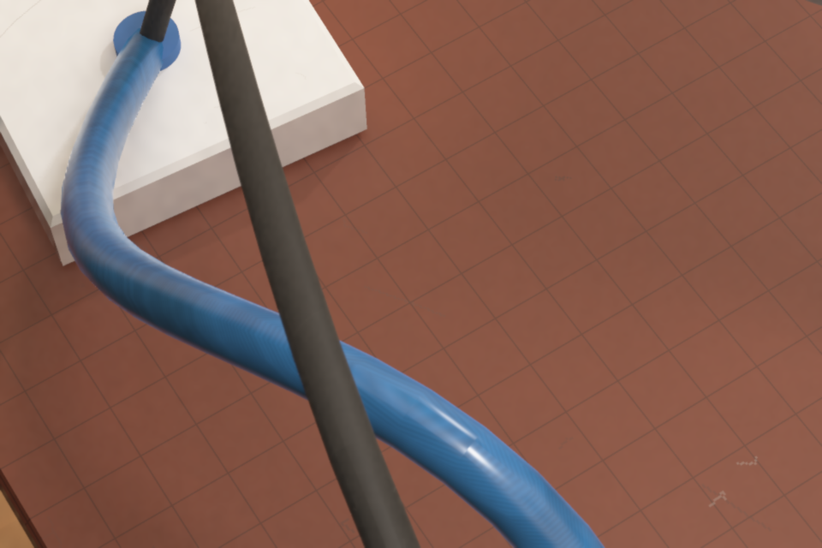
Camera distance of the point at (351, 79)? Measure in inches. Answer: roughly 23.9 inches
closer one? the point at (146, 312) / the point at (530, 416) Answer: the point at (146, 312)
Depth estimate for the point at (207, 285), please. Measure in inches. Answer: roughly 16.4 inches
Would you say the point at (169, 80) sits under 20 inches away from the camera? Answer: no
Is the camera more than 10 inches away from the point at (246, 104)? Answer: yes
